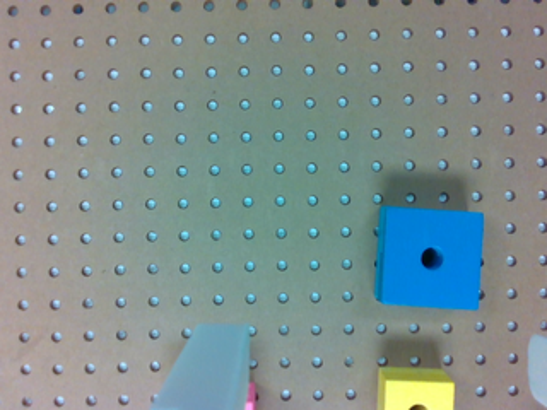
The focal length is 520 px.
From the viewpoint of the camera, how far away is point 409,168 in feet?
1.334

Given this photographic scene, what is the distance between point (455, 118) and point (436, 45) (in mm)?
58

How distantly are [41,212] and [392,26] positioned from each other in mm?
304

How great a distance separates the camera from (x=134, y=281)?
0.405 m

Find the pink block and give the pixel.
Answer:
(252, 398)

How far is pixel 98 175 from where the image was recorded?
0.404 meters

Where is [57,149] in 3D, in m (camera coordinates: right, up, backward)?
(-0.166, 0.042, -0.404)

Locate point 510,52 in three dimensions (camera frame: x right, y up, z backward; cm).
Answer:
(18.2, 11.7, -40.8)

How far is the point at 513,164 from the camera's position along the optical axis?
408mm

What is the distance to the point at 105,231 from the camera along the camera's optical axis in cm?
40.5

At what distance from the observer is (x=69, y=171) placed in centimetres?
40.4

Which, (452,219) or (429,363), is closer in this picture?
(452,219)

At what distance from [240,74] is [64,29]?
0.454 ft

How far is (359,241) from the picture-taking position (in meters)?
0.406

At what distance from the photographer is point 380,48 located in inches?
15.99

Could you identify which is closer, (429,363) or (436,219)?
(436,219)

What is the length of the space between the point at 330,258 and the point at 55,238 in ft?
0.695
